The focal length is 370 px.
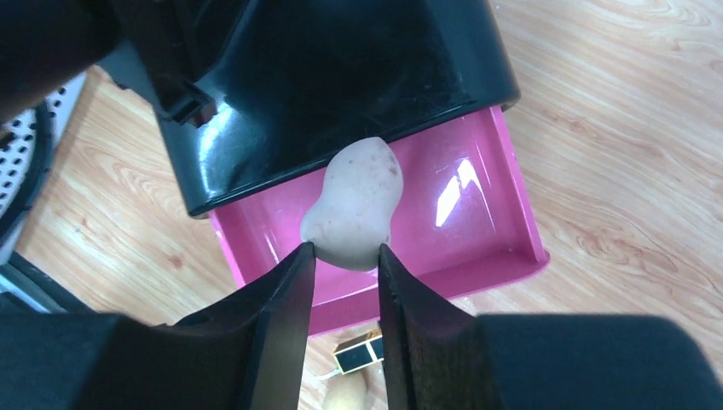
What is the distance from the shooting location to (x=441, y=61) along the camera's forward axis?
0.17 meters

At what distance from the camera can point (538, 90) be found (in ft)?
1.07

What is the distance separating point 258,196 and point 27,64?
158mm

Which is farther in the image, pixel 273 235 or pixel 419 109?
pixel 273 235

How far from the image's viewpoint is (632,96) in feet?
1.02

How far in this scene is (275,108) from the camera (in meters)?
0.18

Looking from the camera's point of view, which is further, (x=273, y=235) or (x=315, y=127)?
(x=273, y=235)

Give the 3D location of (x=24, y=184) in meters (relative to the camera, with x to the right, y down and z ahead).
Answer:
(-0.385, -0.022, 0.418)

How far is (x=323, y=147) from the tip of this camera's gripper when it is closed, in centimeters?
5.6

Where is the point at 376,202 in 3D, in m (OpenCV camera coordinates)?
(0.007, 0.000, 0.145)

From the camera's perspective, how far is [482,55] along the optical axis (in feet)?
0.55

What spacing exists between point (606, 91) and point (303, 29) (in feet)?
0.92

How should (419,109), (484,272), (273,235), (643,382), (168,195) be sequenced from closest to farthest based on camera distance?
(643,382), (419,109), (484,272), (273,235), (168,195)

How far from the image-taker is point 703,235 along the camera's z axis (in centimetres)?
30.6

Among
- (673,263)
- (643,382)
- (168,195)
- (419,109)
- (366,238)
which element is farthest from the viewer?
(168,195)

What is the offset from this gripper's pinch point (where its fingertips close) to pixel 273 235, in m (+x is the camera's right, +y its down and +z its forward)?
(-0.050, 0.002, 0.095)

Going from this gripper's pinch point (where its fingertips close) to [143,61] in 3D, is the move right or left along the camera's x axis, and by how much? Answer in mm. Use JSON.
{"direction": "left", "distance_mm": 54}

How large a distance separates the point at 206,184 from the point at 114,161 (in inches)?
12.04

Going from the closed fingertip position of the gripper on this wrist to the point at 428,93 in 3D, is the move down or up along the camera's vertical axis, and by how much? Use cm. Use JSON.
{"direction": "up", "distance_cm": 6.9}

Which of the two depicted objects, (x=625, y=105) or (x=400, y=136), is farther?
(x=625, y=105)

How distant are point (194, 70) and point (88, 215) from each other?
0.40 metres

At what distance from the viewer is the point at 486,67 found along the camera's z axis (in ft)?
0.55

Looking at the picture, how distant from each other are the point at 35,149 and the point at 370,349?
42.8cm

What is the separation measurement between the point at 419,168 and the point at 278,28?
110 mm

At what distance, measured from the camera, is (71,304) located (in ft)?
1.46

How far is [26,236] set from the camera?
0.45m

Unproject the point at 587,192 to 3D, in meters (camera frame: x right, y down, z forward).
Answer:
(0.203, -0.009, 0.323)
